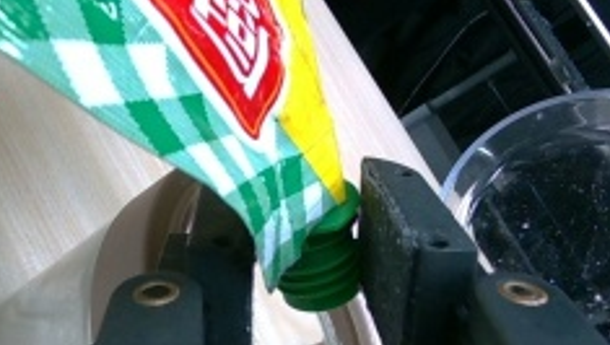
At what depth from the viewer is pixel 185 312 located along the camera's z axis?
65 mm

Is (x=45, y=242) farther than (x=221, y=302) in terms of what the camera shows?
Yes

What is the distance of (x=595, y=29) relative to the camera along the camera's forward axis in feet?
5.024

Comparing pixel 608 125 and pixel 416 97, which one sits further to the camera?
pixel 416 97

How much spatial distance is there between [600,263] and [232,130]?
0.121 m

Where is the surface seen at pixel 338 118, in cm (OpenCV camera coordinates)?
(2.6, -4.4, 46.0)

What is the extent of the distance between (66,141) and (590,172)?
0.598 ft

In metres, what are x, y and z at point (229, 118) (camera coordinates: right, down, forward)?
(-0.010, -0.007, 0.076)

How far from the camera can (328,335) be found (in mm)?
152

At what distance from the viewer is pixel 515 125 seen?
0.156 metres

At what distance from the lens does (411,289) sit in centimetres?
7.8

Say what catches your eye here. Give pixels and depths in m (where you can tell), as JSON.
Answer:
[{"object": "green screw cap", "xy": [323, 260], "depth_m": 0.092}, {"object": "white ring", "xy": [138, 260]}]

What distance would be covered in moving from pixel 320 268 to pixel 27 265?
0.128 meters

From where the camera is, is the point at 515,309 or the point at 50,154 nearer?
the point at 515,309

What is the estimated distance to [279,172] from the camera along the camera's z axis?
0.091m

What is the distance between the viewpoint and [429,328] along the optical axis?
0.079 m

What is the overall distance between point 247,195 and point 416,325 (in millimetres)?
30

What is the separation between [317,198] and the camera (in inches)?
3.43
